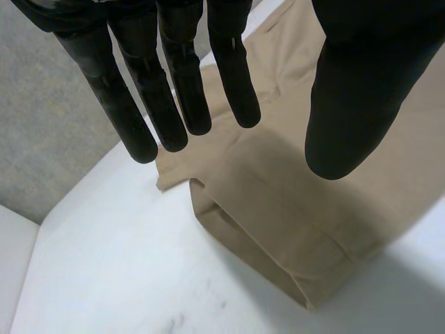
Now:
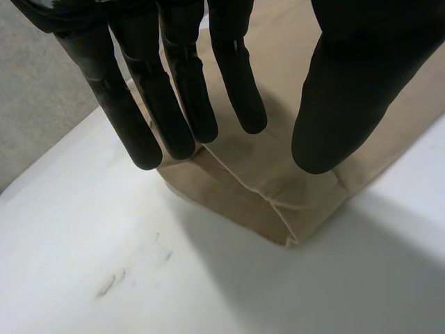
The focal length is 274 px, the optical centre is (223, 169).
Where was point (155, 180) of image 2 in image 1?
[198, 224]
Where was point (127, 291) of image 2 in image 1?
out of view
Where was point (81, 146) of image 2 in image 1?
[116, 178]
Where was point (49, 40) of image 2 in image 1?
[80, 78]
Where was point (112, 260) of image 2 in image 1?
[169, 304]
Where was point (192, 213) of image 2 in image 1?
[240, 262]
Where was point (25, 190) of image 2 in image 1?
[67, 220]
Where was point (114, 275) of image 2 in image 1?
[173, 319]
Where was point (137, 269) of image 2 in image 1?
[195, 315]
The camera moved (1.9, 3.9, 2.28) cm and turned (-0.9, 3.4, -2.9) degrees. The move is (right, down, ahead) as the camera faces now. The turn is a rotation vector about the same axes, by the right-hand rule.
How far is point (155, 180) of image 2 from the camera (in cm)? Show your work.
In image 1: (198, 224)
Lens distortion: small
Corrected for the turn = (198, 224) rotated by (0.9, -3.4, 2.9) degrees = (179, 218)
Parallax in y = 218 - 180 = 38 px
Pixels from centre = 218 - 169 = 49 px
Depth = (focal length * move down - pixels from centre * move ahead) / parallax = (274 * 3.9 - 49 * 2.28) / 38 = (1068.6 - 111.72) / 38 = 956.88 / 38 = 25.2 cm
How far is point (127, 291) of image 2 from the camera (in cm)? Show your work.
In image 1: out of view, so can't triangulate
Estimated depth ~ 17.6 cm
